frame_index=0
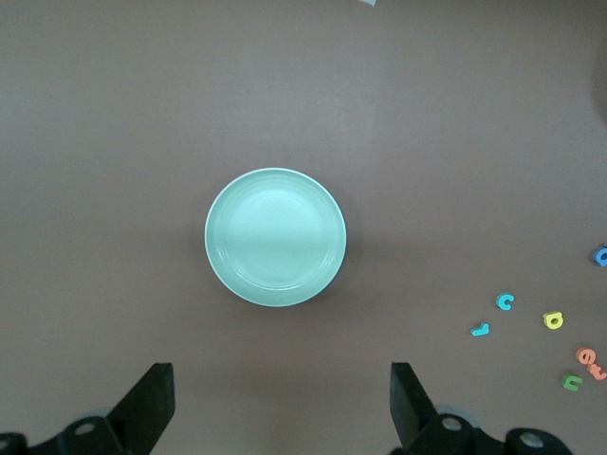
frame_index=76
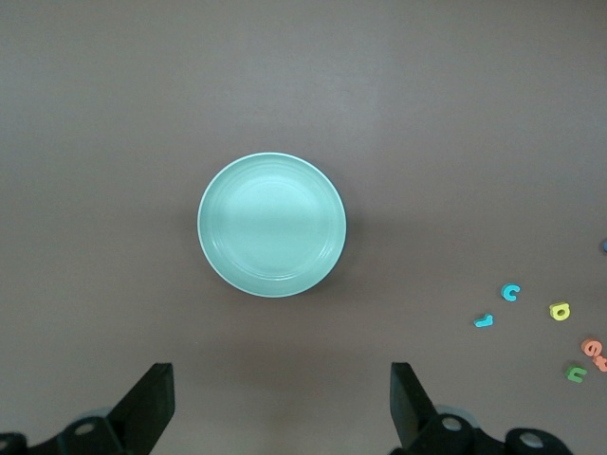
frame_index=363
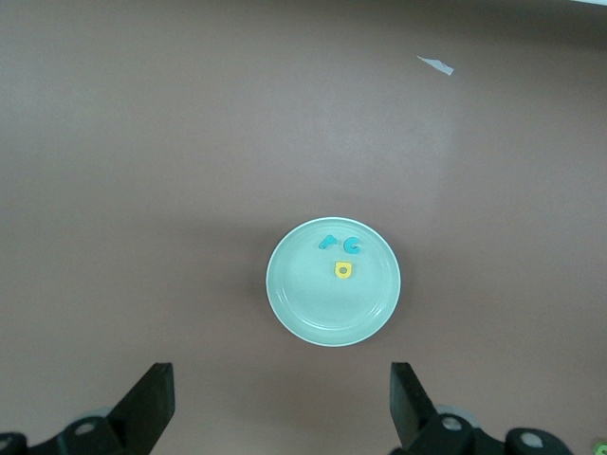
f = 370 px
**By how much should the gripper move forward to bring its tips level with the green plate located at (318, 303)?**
40.0 cm

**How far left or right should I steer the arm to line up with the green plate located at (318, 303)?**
2.8 cm right

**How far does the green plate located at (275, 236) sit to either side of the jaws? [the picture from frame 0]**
3.5 cm left

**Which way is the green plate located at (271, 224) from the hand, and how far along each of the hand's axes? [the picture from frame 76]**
3.8 cm left, 4.2 cm up and 35.2 cm forward

